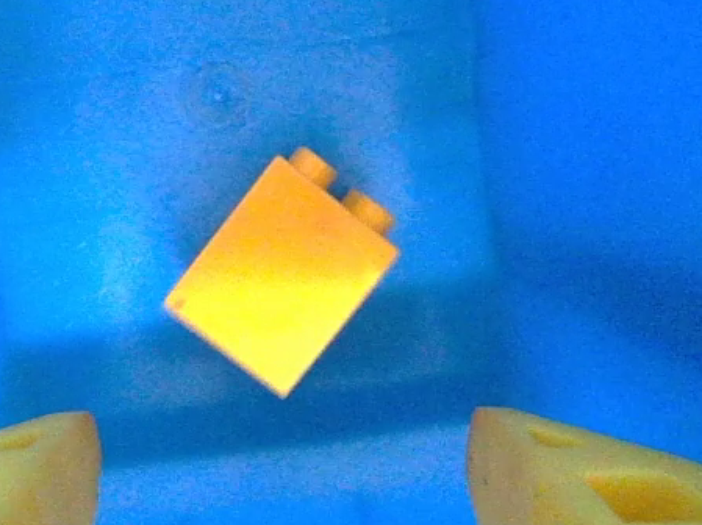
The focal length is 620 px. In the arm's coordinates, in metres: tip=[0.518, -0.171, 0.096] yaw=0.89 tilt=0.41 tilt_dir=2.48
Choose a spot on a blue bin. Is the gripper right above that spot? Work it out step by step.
Blue bin: pixel (42, 53)
Spot straight below the gripper: (281, 383)
Gap right in the image ≈ -0.059 m
Gap up in the image ≈ 0.072 m
Image right, in the arm's axes = (cos(yaw), sin(yaw)) = (cos(0.89), sin(0.89)) = (0.629, 0.777)
Image up, in the arm's axes = (-sin(yaw), cos(yaw)) = (-0.777, 0.629)
Move = gap right · image right + gap up · image up = -0.059 · (0.629, 0.777) + 0.072 · (-0.777, 0.629) = (-0.093, -0.001) m
Target = tip + move = (0.518, -0.171) + (-0.093, -0.001) = (0.425, -0.172) m
Length of the move = √((-0.093)² + (-0.001)²) = 0.093 m
Lined up (within 0.02 m)? 0.093 ≥ 0.02, so no
